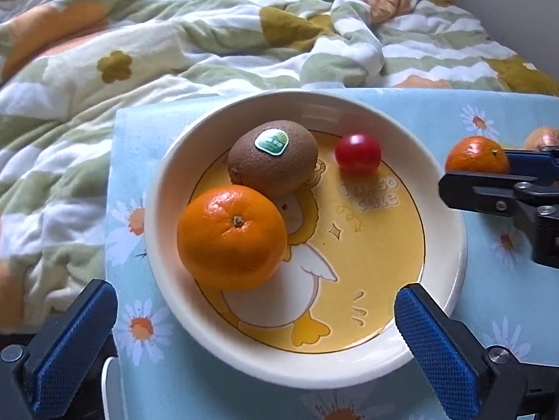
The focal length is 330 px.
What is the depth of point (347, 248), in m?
0.21
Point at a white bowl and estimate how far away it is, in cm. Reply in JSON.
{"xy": [210, 137], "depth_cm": 22.3}
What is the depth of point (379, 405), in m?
0.16
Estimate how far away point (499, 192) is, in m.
0.12
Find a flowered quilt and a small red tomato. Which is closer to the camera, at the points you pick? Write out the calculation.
Flowered quilt: pixel (16, 188), depth ≈ 42.5 cm
Small red tomato: pixel (356, 152), depth ≈ 21.9 cm
Comparison: 21.9 < 42.5
Answer: small red tomato
